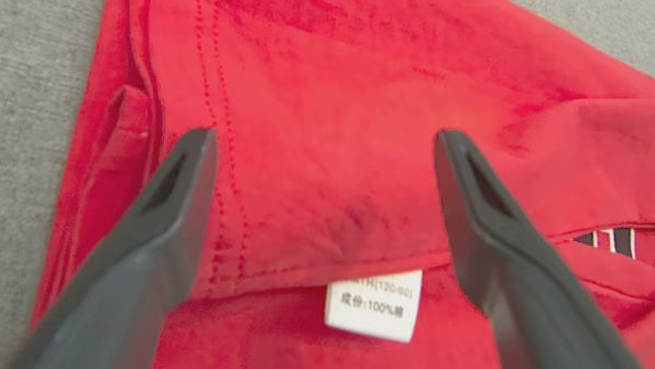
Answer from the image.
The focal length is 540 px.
Input: If you stretched a string from the red cloth seen at (294,36) straight to the small white label seen at (373,303), how long would it be?
Output: 7.1 centimeters
Input: will need to grip the small white label, how wide is it
Output: 1.4 centimeters
